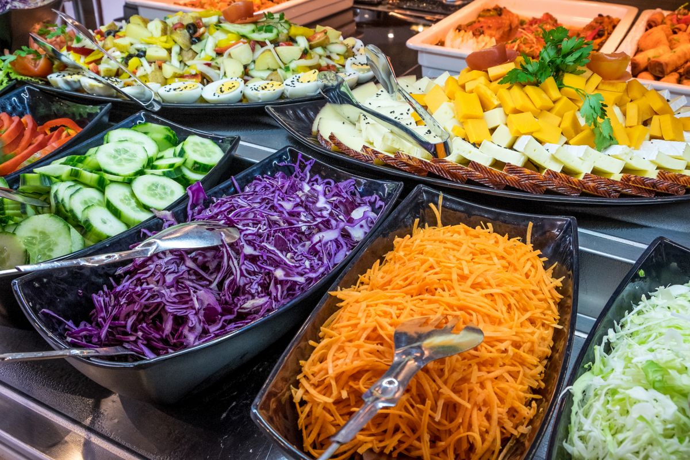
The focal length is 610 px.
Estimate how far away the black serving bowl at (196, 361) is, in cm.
51.0
